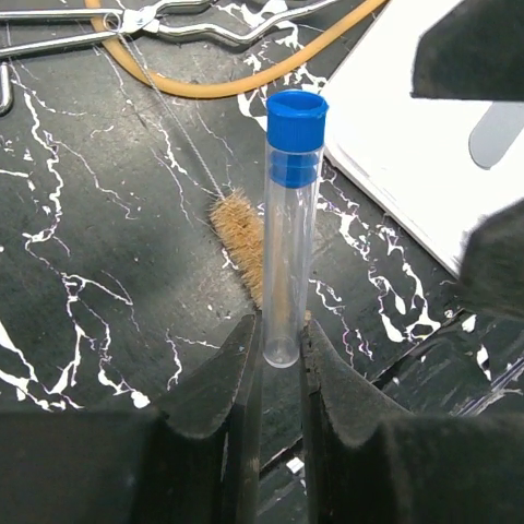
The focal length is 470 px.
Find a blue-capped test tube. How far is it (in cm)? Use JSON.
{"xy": [298, 108], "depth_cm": 9.5}
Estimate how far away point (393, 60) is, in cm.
28.8
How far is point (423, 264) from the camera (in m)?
0.34
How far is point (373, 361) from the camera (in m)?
0.34
